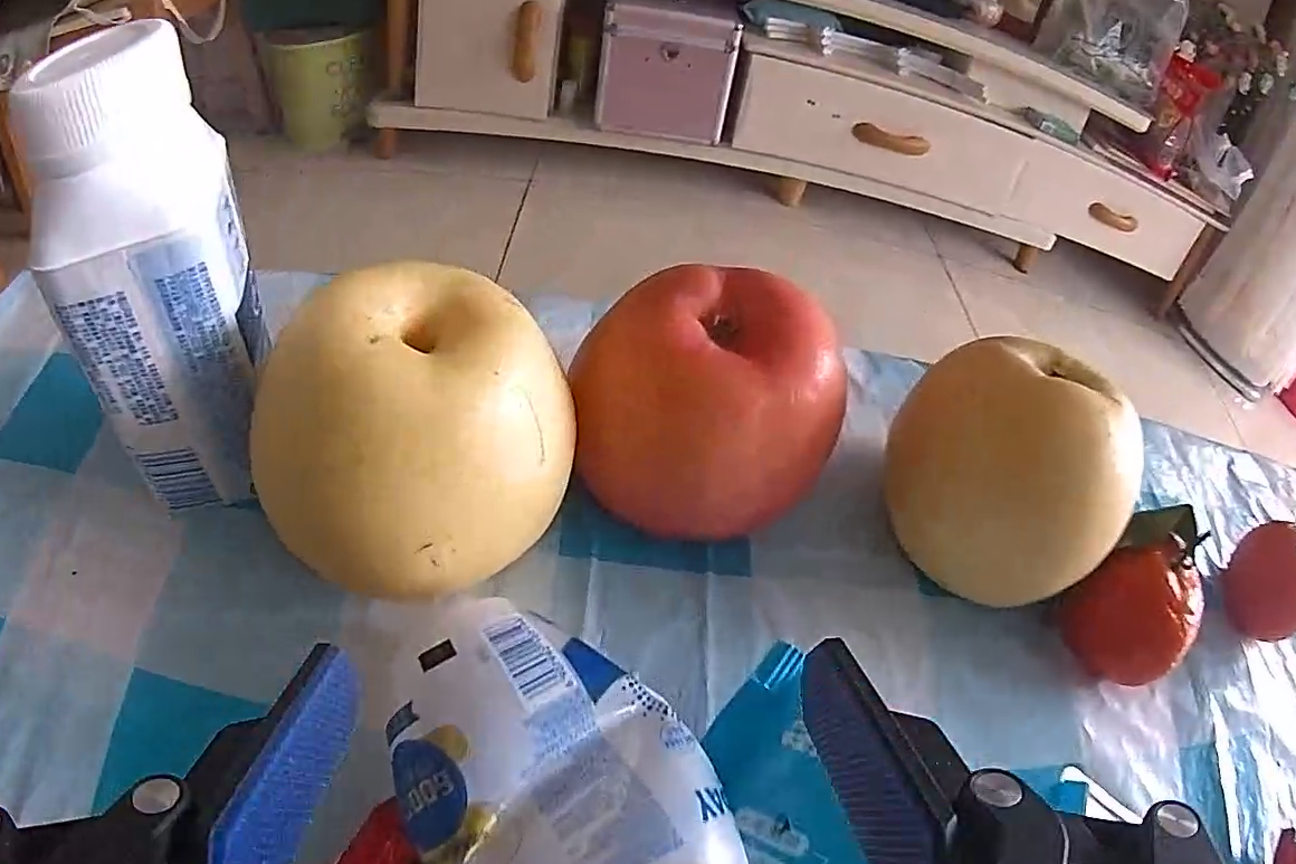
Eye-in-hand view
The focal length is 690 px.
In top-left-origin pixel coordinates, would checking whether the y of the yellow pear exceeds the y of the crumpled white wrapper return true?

no

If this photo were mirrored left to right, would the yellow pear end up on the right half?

yes

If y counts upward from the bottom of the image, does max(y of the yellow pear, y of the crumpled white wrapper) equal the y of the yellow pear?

yes

